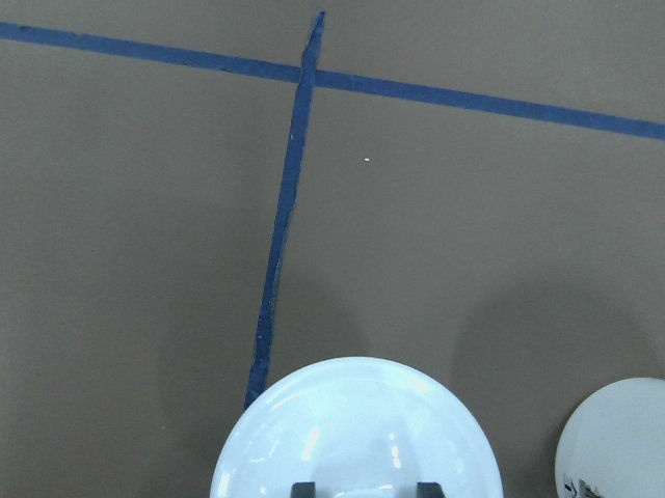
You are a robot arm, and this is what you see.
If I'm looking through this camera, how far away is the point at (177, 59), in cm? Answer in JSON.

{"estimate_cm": 27.8}

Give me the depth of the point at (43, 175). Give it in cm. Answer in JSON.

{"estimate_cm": 27.1}

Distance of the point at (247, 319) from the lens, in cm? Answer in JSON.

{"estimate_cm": 26.4}

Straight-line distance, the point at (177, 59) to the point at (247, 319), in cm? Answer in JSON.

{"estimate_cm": 15.5}

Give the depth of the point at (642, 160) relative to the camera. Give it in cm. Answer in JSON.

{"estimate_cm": 27.7}

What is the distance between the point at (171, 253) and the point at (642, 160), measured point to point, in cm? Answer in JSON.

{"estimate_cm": 27.3}

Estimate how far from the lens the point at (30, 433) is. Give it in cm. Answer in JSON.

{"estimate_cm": 25.5}

